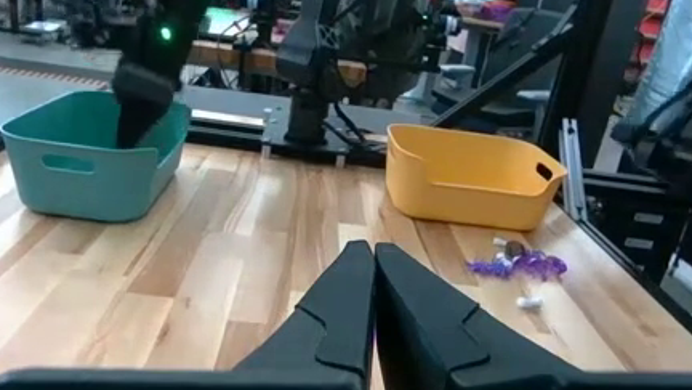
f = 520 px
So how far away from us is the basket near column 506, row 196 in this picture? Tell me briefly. Roughly 601 mm.
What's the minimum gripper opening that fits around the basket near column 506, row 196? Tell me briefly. Best guess: 200 mm.
